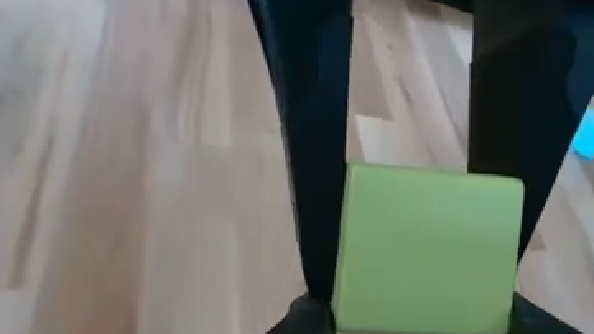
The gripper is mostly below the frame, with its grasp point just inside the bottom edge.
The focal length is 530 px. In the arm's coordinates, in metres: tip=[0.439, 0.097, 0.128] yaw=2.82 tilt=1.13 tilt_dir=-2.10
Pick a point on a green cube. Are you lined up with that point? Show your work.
Green cube: pixel (430, 249)
Going straight down, the gripper lands at: (414, 319)
Error right in the picture ≈ -0.007 m (measured parallel to the ground, though from here the point appears right of the landing spot)
Error up in the picture ≈ 0.000 m
Picture right, in the arm's axes = (cos(yaw), sin(yaw)) = (cos(2.82), sin(2.82)) = (-0.949, 0.316)
Picture up, in the arm's axes = (-sin(yaw), cos(yaw)) = (-0.316, -0.949)
Move = error right × picture right + error up × picture up = -0.007 × (-0.949, 0.316) + 0.000 × (-0.316, -0.949) = (0.007, -0.002) m
New position = tip + move = (0.439, 0.097) + (0.007, -0.002) = (0.446, 0.095) m
Distance to move = √(0.007² + (-0.002)²) = 0.007 m
Lined up (within 0.02 m)? 0.007 < 0.02, so yes
